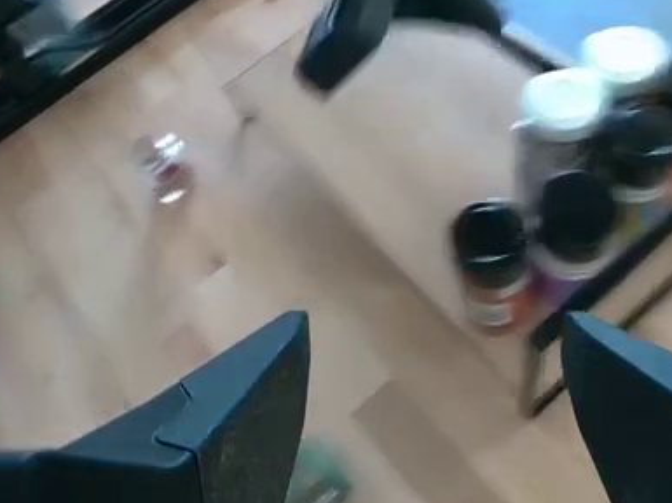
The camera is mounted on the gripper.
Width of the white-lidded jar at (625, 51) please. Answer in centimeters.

Best guess: 4.9 centimeters.

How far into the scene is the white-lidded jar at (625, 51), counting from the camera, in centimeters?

About 33.4 centimeters.

